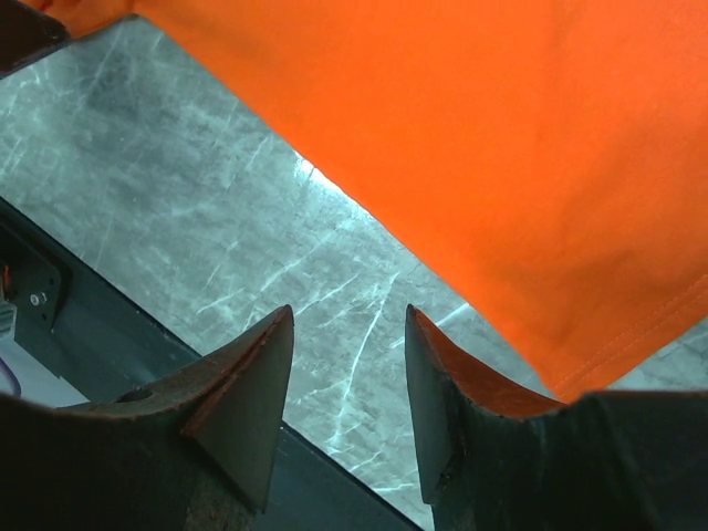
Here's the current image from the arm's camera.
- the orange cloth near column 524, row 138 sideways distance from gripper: Right 8.5 cm.
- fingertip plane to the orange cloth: 10.4 cm.
